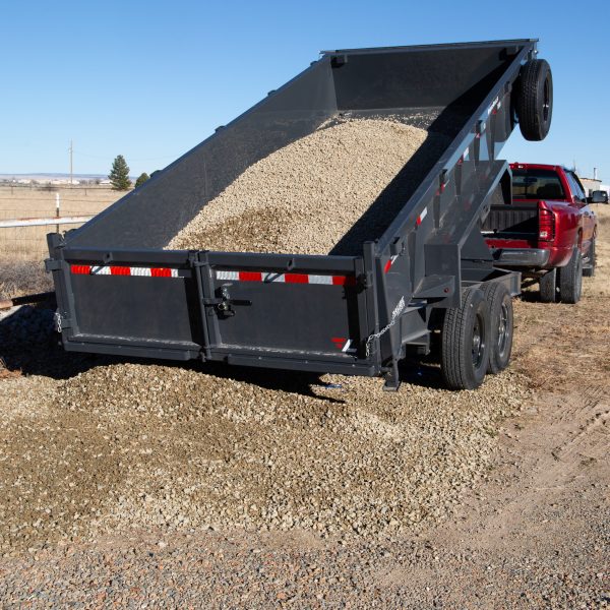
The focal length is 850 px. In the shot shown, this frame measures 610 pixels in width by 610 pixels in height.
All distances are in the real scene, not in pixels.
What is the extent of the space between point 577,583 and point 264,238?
12.9ft

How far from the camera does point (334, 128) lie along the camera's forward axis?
8.74 meters

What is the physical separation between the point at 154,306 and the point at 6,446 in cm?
134

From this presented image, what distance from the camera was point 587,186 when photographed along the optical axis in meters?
41.8

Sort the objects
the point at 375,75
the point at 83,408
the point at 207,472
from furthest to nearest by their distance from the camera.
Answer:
1. the point at 375,75
2. the point at 83,408
3. the point at 207,472

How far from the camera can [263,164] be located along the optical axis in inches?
322

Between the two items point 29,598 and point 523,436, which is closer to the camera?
point 29,598

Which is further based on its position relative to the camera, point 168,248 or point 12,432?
point 168,248

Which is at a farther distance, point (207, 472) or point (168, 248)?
point (168, 248)

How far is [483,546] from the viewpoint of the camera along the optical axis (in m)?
4.34

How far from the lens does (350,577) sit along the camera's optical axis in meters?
3.99

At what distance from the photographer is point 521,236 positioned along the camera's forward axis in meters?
9.56

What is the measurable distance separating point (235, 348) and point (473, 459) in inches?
68.5

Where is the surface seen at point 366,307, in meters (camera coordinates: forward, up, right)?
(5.27, -0.02, 0.38)

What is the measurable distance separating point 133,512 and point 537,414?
3.43m

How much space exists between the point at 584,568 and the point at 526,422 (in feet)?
7.95

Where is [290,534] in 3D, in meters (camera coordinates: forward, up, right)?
(4.48, -1.21, -0.08)

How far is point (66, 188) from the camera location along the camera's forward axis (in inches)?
3056

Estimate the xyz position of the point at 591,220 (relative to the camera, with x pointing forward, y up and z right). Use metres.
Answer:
(12.05, 1.21, 4.07)

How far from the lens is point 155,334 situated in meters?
5.99

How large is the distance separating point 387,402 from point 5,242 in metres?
11.2

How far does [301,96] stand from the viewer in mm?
8711

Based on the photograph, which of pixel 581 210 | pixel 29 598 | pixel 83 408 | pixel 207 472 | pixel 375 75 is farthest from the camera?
pixel 581 210
